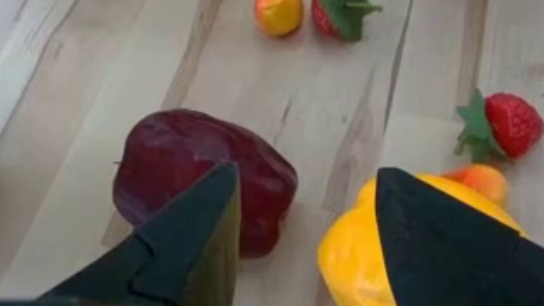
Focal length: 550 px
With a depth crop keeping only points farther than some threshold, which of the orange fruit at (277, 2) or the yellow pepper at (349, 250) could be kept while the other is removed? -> the orange fruit
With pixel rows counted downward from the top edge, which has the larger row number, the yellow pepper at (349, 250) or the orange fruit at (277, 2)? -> the yellow pepper
